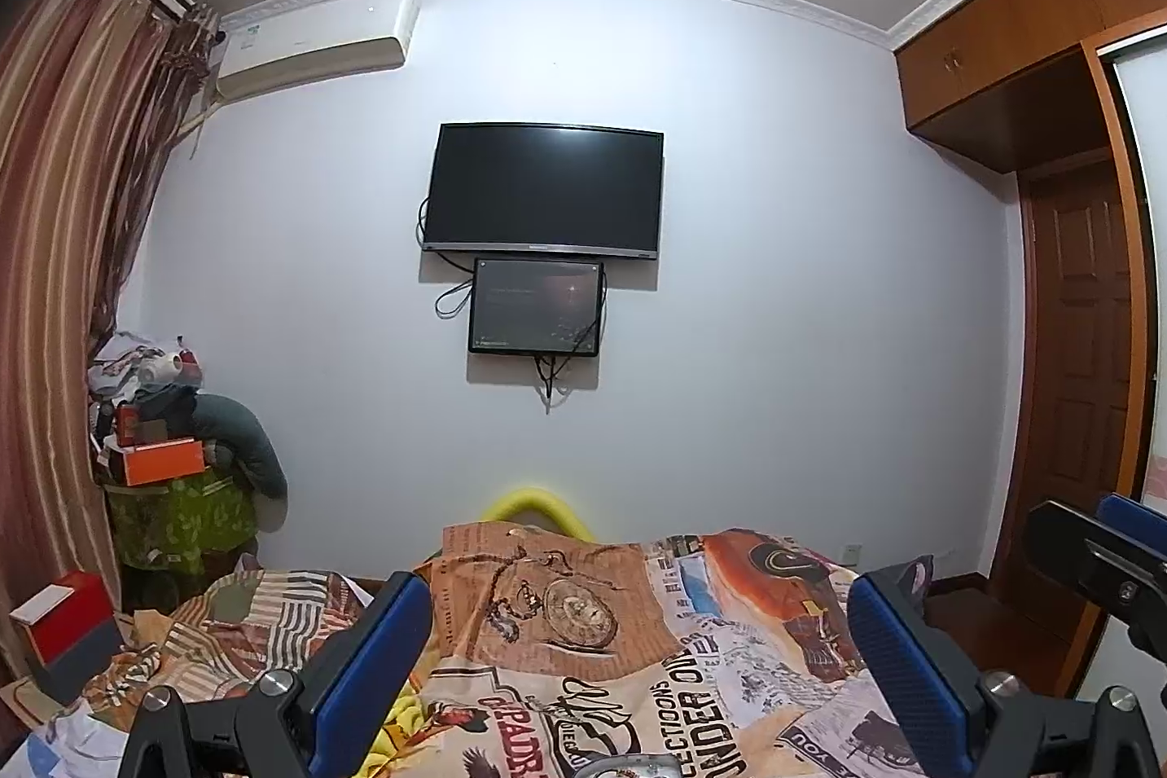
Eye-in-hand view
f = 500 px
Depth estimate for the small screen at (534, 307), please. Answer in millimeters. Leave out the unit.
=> 1432
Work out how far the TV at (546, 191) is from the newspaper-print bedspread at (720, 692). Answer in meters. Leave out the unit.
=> 1.405
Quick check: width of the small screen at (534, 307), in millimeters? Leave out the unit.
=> 407
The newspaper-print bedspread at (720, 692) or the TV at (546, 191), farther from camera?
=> TV
